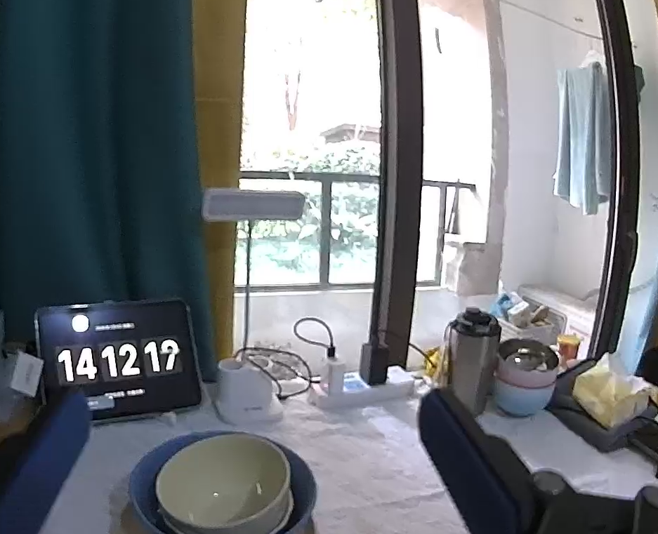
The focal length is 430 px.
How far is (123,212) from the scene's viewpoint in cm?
60.4

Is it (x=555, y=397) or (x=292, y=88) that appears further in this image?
(x=292, y=88)

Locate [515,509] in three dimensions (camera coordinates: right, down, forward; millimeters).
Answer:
(40, 48, 71)

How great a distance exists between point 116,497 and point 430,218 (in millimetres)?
2457

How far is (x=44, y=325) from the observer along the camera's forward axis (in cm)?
51.7

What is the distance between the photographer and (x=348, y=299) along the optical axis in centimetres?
237.5

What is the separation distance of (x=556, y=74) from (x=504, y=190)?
0.971 meters

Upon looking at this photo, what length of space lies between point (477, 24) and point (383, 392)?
248.3cm

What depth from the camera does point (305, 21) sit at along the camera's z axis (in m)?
1.595

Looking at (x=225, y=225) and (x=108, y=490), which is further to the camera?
(x=225, y=225)

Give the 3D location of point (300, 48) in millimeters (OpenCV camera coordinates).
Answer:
(-88, -904, 1623)

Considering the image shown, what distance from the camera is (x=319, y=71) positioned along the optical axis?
5.458 ft

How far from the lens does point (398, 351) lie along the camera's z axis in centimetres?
91.1

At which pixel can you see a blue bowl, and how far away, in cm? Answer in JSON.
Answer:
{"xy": [294, 515], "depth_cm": 32.7}

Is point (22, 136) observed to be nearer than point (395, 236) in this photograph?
Yes

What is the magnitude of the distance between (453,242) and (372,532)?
2353 millimetres

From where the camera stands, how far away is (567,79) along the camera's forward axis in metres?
1.877

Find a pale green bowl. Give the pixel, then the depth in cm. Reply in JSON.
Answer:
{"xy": [224, 485], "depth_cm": 36.2}

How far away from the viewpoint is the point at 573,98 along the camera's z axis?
1853 millimetres
